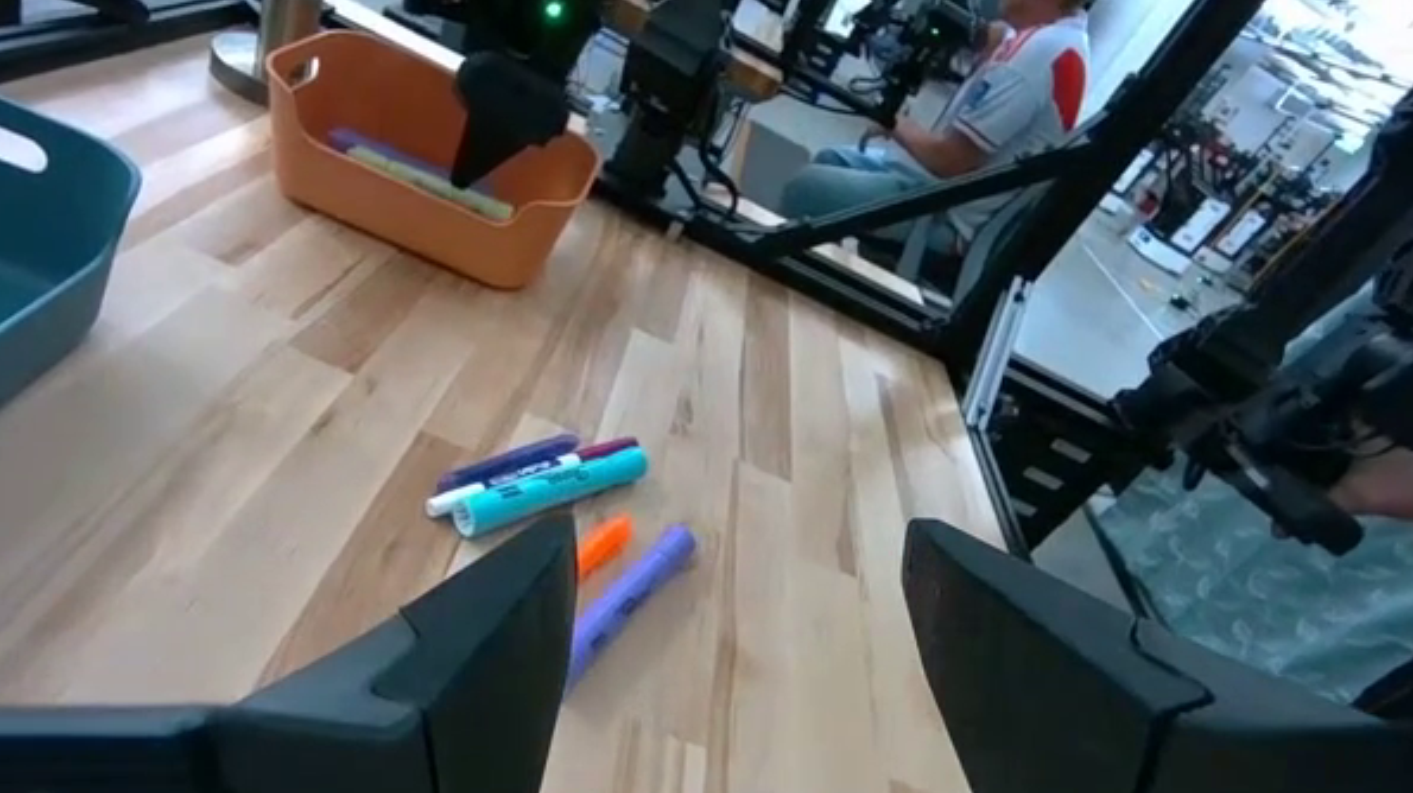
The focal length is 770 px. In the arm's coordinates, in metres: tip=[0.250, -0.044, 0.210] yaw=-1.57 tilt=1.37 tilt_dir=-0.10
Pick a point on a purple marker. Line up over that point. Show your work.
Purple marker: at (602, 620)
Spot straight below the gripper: below the picture
Gap right in the picture ≈ 0.040 m
Gap up in the picture ≈ 0.160 m
Picture right, in the arm's axes = (cos(yaw), sin(yaw)) = (cos(-1.57), sin(-1.57)) = (0.001, -1.000)
Picture up, in the arm's axes = (-sin(yaw), cos(yaw)) = (1.000, 0.001)
Move = gap right * picture right + gap up * picture up = 0.040 * (0.001, -1.000) + 0.160 * (1.000, 0.001) = (0.160, -0.040) m
Goal = tip + move = (0.250, -0.044) + (0.160, -0.040) = (0.410, -0.084) m
Length of the move = sqrt(0.160^2 + (-0.040)^2) = 0.165 m
Lined up to begin with (within 0.02 m)? 0.165 >= 0.02, so no
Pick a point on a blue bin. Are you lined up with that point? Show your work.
Blue bin: at (22, 229)
Spot straight below the gripper: below the picture
Gap right in the picture ≈ -0.262 m
Gap up in the picture ≈ 0.254 m
Picture right, in the arm's axes = (cos(yaw), sin(yaw)) = (cos(-1.57), sin(-1.57)) = (0.001, -1.000)
Picture up, in the arm's axes = (-sin(yaw), cos(yaw)) = (1.000, 0.001)
Move = gap right * picture right + gap up * picture up = -0.262 * (0.001, -1.000) + 0.254 * (1.000, 0.001) = (0.254, 0.262) m
Goal = tip + move = (0.250, -0.044) + (0.254, 0.262) = (0.504, 0.218) m
Length of the move = sqrt(0.254^2 + 0.262^2) = 0.365 m
Lined up (within 0.02 m)? 0.365 >= 0.02, so no
